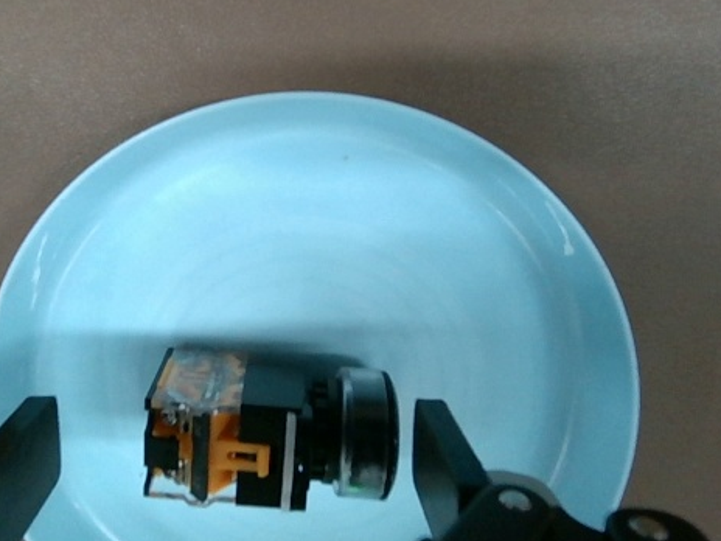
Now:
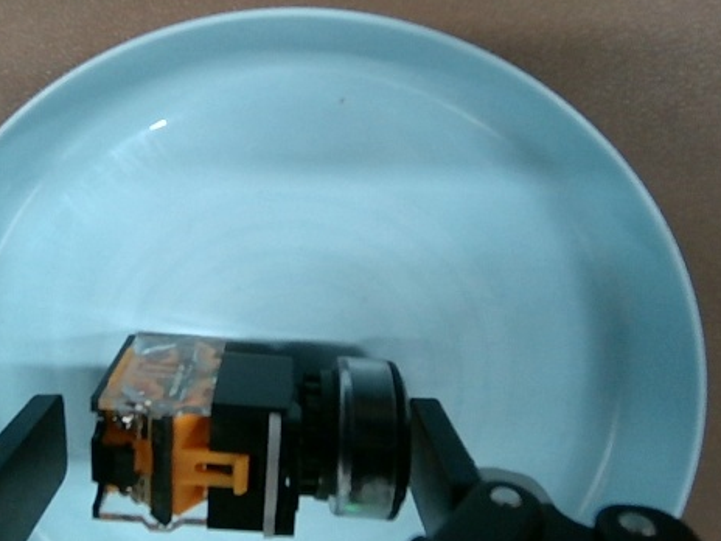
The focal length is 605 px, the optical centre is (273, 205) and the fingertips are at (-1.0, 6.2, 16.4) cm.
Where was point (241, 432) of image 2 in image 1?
[264, 427]
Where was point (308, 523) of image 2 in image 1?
[317, 501]
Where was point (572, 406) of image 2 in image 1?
[536, 399]
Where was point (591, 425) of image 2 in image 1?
[553, 408]
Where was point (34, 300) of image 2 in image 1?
[92, 313]
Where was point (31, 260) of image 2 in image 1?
[90, 284]
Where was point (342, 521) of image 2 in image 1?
[344, 500]
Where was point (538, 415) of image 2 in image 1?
[508, 408]
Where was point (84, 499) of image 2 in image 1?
[136, 480]
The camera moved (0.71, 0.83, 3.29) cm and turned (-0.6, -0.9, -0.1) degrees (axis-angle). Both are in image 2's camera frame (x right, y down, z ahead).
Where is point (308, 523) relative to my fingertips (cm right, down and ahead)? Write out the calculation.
Match in image 1: (317, 501)
Lens distortion: small
With the camera's turn undone = (317, 501) rotated by (0.6, 0.9, 0.1) degrees = (326, 494)
Parallax in y = 494 - 523 = -29 px
Pixels from centre = 494 - 205 = 289 px
Depth = (focal length · move down - pixels from centre · move ahead) / parallax = (605 · 0.83 - 289 · 3.29) / (-29) = (502.15 - 950.81) / (-29) = -448.66 / (-29) = 15.5 cm
Right of the camera = (x - centre x) · depth / focal length = (308 - 273) · 15.5 / 605 = 0.9 cm
Down from the camera = (y - centre y) · depth / focal length = (523 - 205) · 15.5 / 605 = 8.1 cm
From the fingertips = (right, down, depth) - fingertips = (0.9, 8.1, 15.5) - (-1.0, 6.2, 16.4) = (1.9, 1.9, -0.9) cm
Would closing now pinch that exact spot? no
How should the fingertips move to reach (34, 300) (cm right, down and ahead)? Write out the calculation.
Match in image 1: (92, 313)
Lens distortion: small
With the camera's turn undone = (92, 313) rotated by (0.6, 0.9, 0.1) degrees = (102, 306)
Parallax in x = 102 - 34 = 68 px
Pixels from centre = 102 - 273 = -171 px
Depth = (focal length · move right - pixels from centre · move ahead) / parallax = (605 · 0.71 - (-171) · 3.29) / 68 = (429.55 - (-562.59)) / 68 = 992.14 / 68 = 14.6 cm
Right of the camera = (x - centre x) · depth / focal length = (34 - 273) · 14.6 / 605 = -5.8 cm
Down from the camera = (y - centre y) · depth / focal length = (300 - 205) · 14.6 / 605 = 2.3 cm
From the fingertips = (right, down, depth) - fingertips = (-5.8, 2.3, 14.6) - (-1.0, 6.2, 16.4) = (-4.8, -3.9, -1.8) cm
Would closing now pinch that exact spot? no
